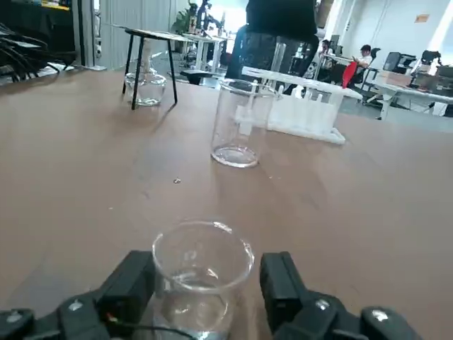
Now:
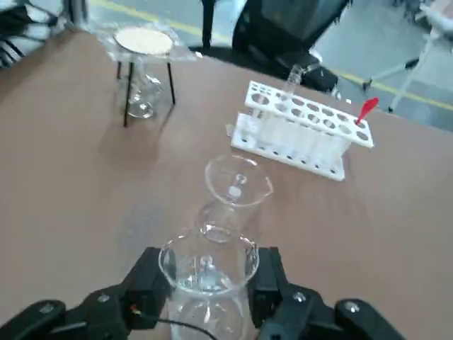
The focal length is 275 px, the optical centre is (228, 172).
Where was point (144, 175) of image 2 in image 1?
[153, 131]
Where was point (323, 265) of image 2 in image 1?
[348, 186]
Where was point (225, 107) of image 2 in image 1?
hidden
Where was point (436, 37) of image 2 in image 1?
[389, 98]
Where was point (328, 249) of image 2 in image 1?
[349, 178]
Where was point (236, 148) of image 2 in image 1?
hidden
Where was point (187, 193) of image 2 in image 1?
[197, 142]
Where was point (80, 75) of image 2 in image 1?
[89, 86]
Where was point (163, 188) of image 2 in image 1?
[173, 138]
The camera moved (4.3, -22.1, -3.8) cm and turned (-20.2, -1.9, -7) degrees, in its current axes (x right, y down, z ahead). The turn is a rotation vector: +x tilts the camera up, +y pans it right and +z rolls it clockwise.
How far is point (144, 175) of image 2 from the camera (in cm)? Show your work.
In image 1: (153, 131)
Lens distortion: small
With the camera's turn undone = (153, 131) rotated by (20.2, 1.9, 7) degrees = (166, 13)
Disparity in y = 13 - 175 = -162 px
Pixels from centre = 13 - 172 = -159 px
Depth = (focal length * move down - pixels from centre * move ahead) / disparity = (275 * (-22.1) - (-159) * (-3.8)) / (-162) = (-6077.5 - 604.2) / (-162) = -6681.7 / (-162) = 41.2 cm
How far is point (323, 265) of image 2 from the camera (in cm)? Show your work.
In image 1: (348, 186)
Lens distortion: small
With the camera's turn undone = (348, 186) rotated by (20.2, 1.9, 7) degrees = (367, 102)
Disparity in y = 102 - 265 = -163 px
Pixels from centre = 102 - 172 = -70 px
Depth = (focal length * move down - pixels from centre * move ahead) / disparity = (275 * (-22.1) - (-70) * (-3.8)) / (-163) = (-6077.5 - 266) / (-163) = -6343.5 / (-163) = 38.9 cm
